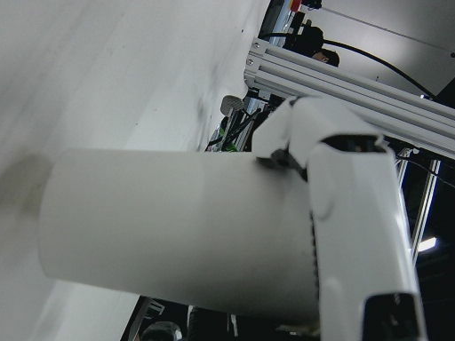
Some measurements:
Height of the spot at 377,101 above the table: 20.3 centimeters.
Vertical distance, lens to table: 8.8 centimeters.
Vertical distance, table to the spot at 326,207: 10.1 centimeters.
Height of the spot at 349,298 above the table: 10.9 centimeters.
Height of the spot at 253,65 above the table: 2.0 centimeters.
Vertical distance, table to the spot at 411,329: 11.9 centimeters.
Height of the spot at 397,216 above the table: 11.4 centimeters.
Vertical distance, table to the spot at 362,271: 11.0 centimeters.
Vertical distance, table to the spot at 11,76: 0.0 centimeters.
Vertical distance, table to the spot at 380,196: 10.9 centimeters.
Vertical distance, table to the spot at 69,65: 0.0 centimeters.
